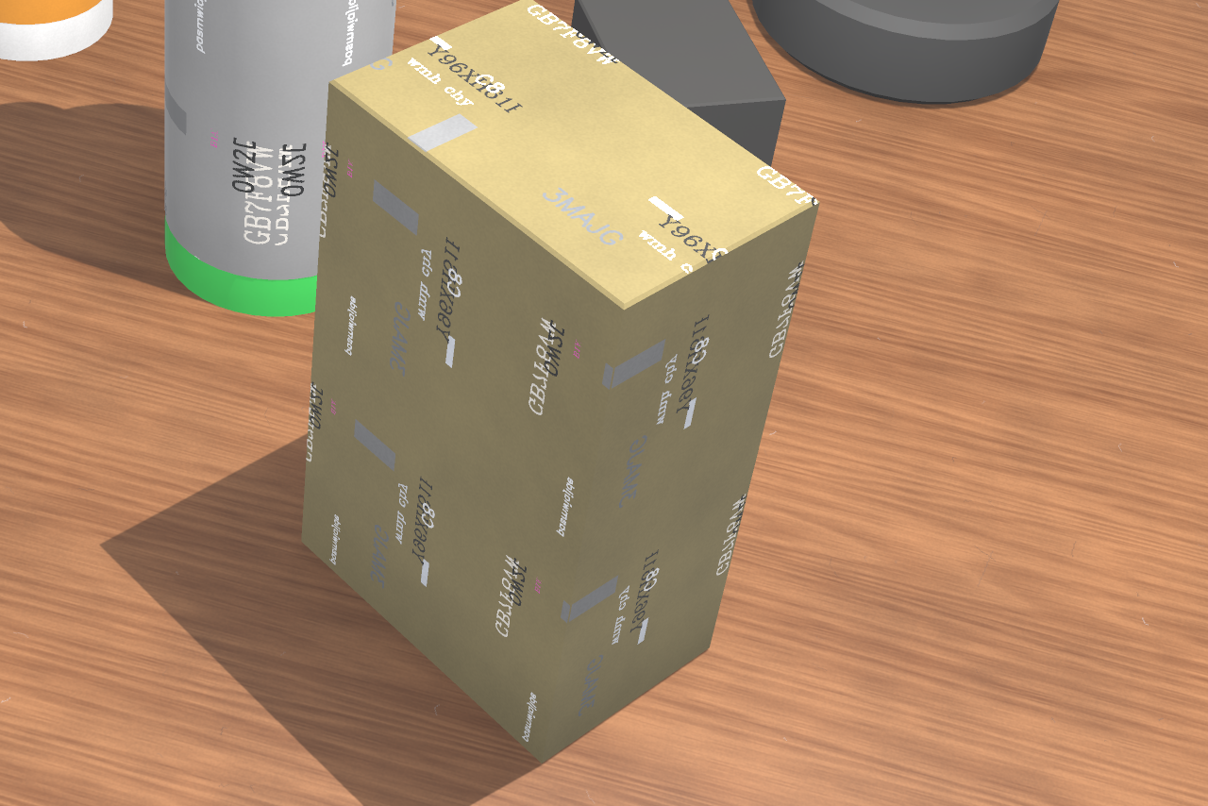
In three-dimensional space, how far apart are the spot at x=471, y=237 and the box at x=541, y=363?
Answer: 1.3 in
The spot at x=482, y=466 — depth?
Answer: 22.0 in
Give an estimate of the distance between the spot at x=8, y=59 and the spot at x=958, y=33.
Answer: 13.0 in
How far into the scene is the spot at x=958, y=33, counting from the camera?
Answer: 32.1 in
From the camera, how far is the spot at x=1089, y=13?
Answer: 35.4 in
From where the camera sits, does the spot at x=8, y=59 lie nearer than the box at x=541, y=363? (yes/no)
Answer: no
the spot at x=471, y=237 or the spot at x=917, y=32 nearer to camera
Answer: the spot at x=471, y=237
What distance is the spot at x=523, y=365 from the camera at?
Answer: 20.8 in
